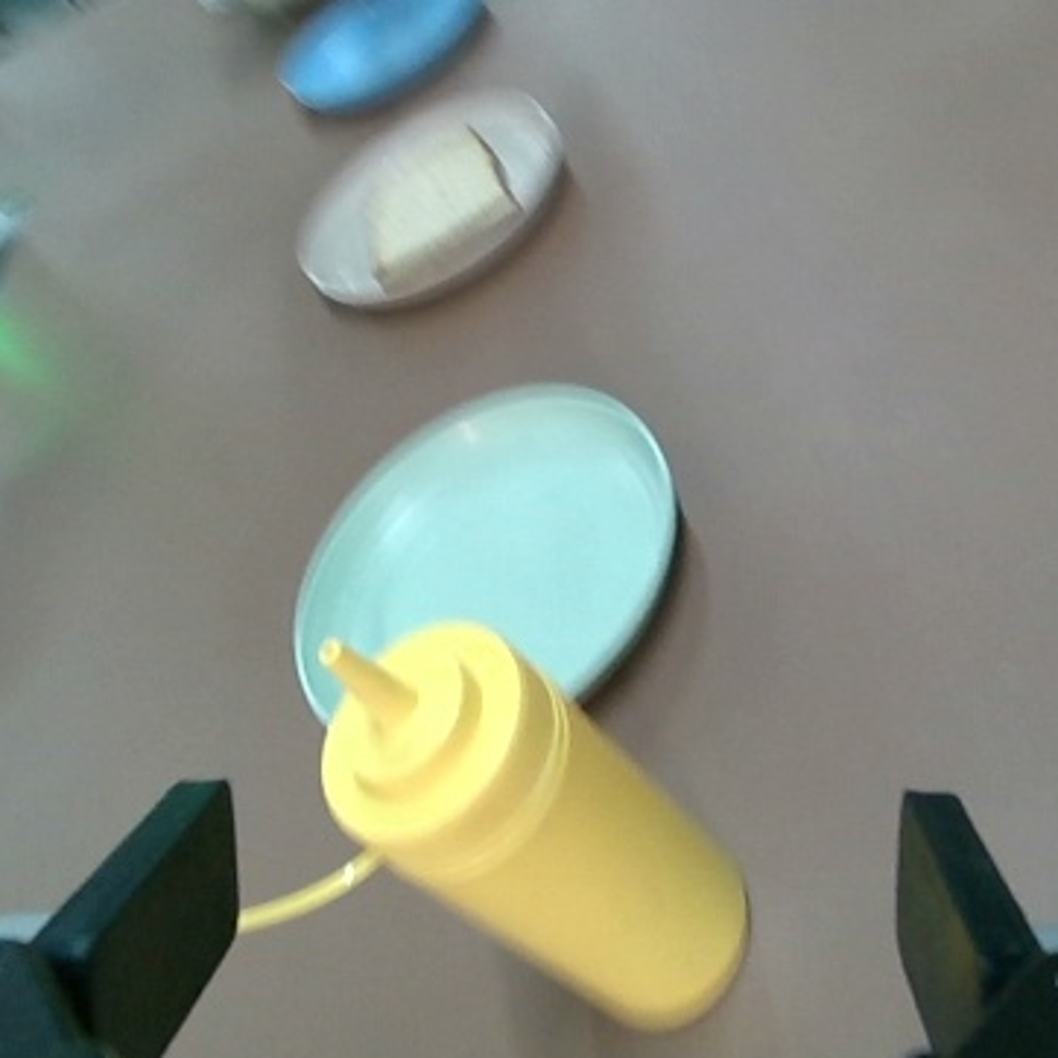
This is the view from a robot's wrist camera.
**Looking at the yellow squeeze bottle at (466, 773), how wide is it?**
Approximately 5.9 centimeters

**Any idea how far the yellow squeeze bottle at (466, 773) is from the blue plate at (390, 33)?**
Approximately 91.9 centimeters

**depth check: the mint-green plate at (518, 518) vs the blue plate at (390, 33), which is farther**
The blue plate

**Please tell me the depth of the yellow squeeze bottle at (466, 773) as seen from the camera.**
Approximately 27.3 centimeters

